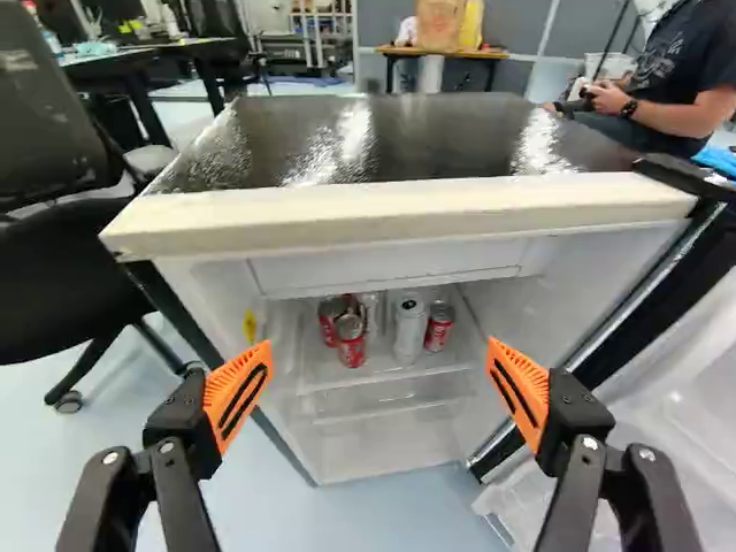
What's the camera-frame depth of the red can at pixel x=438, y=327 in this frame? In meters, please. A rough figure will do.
0.50 m

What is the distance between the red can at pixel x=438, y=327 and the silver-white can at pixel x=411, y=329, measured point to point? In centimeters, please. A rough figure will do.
7 cm

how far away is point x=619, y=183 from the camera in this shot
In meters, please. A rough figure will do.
0.20 m

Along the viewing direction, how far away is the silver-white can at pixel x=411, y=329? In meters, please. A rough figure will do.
0.46 m

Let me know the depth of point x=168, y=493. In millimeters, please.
86 mm

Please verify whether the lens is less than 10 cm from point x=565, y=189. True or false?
False

